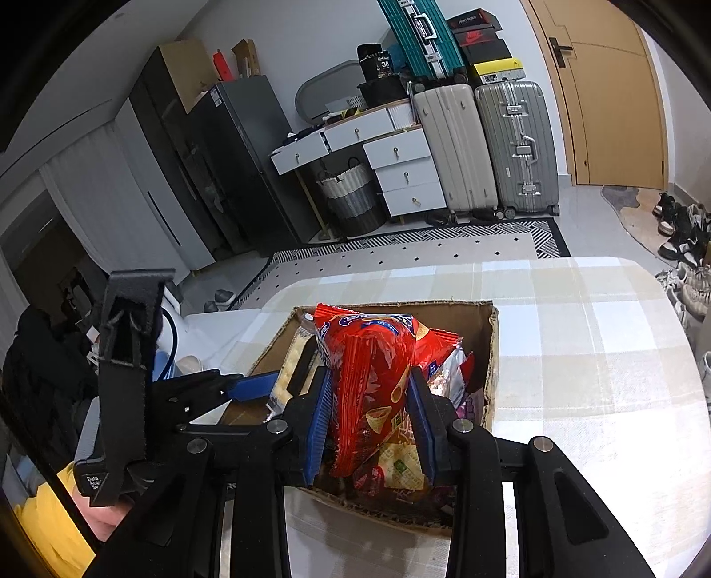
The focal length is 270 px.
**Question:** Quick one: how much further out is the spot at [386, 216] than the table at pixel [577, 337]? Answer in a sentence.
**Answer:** The depth of the spot at [386, 216] exceeds that of the table at pixel [577, 337] by 1.599 m.

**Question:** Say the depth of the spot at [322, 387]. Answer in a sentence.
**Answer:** The depth of the spot at [322, 387] is 0.099 m.

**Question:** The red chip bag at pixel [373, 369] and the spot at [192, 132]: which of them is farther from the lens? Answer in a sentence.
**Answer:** Between the red chip bag at pixel [373, 369] and the spot at [192, 132], the greater distance from the camera belongs to the spot at [192, 132].

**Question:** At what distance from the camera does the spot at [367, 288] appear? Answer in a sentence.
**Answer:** The range from the camera to the spot at [367, 288] is 0.454 m.

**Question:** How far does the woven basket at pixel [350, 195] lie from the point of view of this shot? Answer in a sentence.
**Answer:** The woven basket at pixel [350, 195] has a depth from the camera of 1.676 m.

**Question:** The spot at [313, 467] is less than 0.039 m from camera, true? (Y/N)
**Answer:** N

